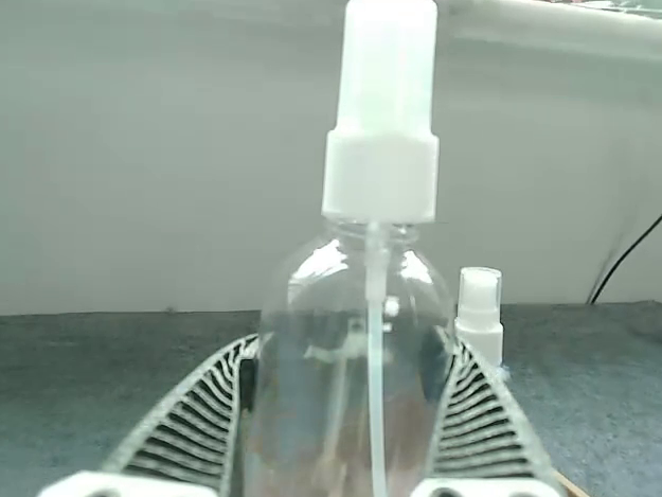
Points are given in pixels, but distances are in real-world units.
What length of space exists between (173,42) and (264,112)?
0.251ft

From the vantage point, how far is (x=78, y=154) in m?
0.359

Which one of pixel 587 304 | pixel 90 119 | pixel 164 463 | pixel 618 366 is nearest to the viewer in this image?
pixel 164 463

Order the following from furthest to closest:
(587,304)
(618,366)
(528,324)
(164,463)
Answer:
1. (587,304)
2. (528,324)
3. (618,366)
4. (164,463)

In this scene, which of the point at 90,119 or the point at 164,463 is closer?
the point at 164,463

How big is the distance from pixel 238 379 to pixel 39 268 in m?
0.338

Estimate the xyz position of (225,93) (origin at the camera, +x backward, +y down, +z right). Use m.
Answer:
(-0.356, -0.114, -0.078)

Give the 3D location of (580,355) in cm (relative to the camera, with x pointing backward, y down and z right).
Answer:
(-41.4, 9.4, 21.9)

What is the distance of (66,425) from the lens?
0.304 metres

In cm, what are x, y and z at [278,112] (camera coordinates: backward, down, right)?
(-36.7, -10.4, -4.1)

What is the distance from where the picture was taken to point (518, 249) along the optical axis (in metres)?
0.456

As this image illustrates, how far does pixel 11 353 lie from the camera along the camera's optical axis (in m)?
0.359

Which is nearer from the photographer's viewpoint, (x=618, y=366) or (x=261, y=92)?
(x=261, y=92)

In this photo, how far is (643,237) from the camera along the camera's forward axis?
18.23 inches

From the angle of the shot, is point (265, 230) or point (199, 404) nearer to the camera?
point (199, 404)

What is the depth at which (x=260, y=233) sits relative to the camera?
0.411 metres

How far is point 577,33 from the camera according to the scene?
0.346 metres

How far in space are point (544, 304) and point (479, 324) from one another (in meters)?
0.330

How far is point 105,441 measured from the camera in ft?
0.973

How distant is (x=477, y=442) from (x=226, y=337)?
0.313 m

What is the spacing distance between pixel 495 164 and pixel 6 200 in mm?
389

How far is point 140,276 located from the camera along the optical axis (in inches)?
16.08

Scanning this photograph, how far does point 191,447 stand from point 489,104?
1.181 feet
